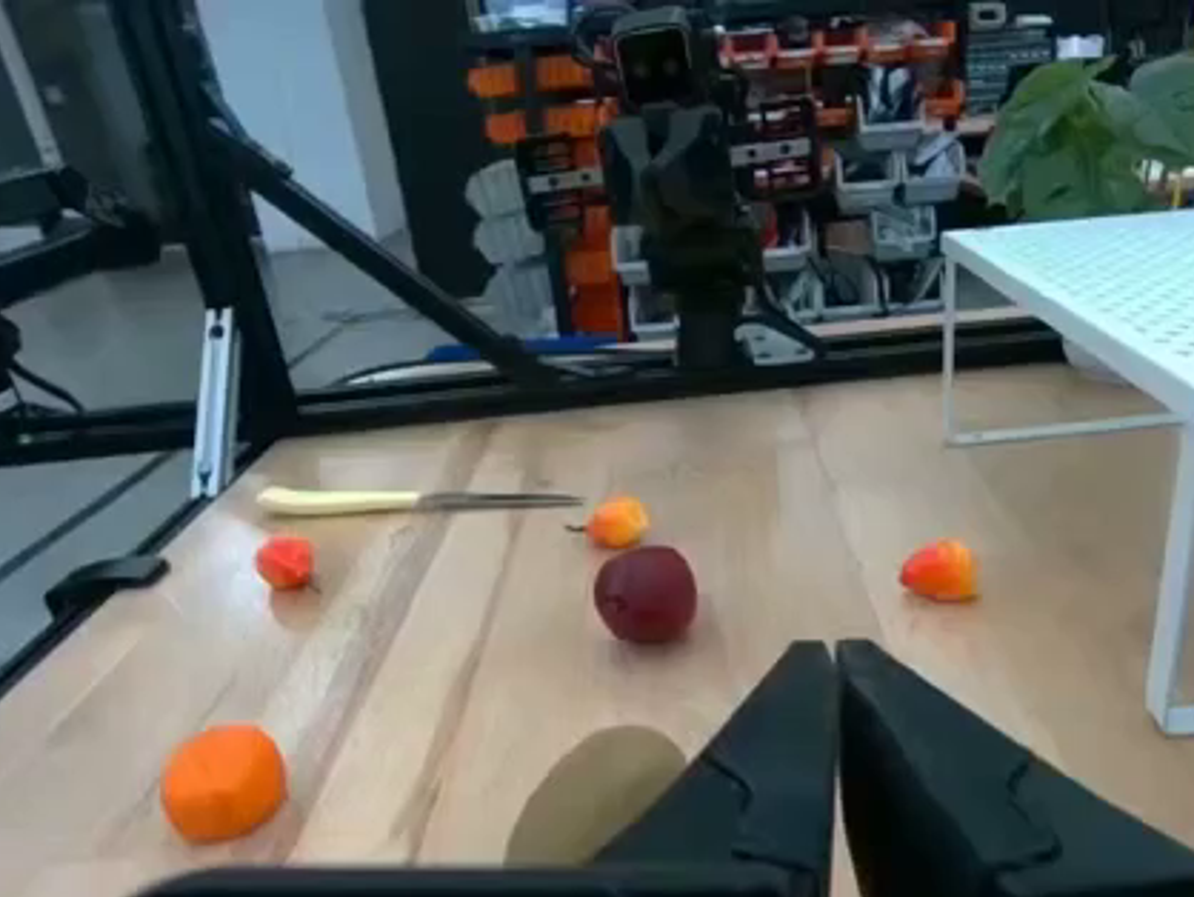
1. Confirm or deny: the fruit at pixel (646, 595) is wider than 0.023 m. Yes or no?
yes
2. The fruit at pixel (646, 595) is how far from the camera? (Unit: m) No need to be exact.
approximately 0.41 m
